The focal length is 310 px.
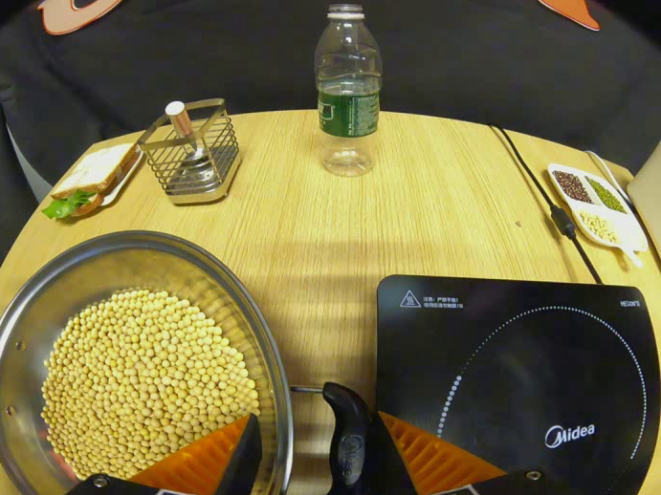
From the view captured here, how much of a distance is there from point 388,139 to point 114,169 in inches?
14.03

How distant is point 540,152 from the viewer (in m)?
0.41

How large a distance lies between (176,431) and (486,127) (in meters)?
0.60

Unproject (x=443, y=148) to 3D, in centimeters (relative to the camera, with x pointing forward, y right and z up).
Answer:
(37.6, 15.3, 15.6)

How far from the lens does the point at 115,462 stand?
0.387ft

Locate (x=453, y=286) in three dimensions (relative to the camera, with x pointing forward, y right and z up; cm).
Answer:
(19.1, 8.3, -2.7)

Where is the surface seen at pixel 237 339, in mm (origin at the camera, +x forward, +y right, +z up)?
(179, -59, -66)

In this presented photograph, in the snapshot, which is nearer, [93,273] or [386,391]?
[386,391]

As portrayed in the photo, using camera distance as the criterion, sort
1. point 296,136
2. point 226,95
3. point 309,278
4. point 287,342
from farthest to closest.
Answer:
point 226,95 > point 296,136 > point 309,278 > point 287,342

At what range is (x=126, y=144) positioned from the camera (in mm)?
334

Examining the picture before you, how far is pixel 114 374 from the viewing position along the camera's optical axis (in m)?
0.16

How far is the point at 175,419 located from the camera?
0.15 metres

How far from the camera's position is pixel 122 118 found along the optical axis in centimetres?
47.0

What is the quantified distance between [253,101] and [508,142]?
436 millimetres

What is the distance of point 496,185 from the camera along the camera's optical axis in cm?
33.2

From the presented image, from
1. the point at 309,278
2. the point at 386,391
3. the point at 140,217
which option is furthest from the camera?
the point at 140,217

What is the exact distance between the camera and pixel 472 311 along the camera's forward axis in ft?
0.58

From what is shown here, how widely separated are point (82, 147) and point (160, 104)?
0.820 feet

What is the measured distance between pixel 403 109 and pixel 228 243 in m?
0.42

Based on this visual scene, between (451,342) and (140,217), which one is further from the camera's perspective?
(140,217)

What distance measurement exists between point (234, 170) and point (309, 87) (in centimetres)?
26.5

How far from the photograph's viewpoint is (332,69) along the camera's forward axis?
221mm

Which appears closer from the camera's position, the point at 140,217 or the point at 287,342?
the point at 287,342
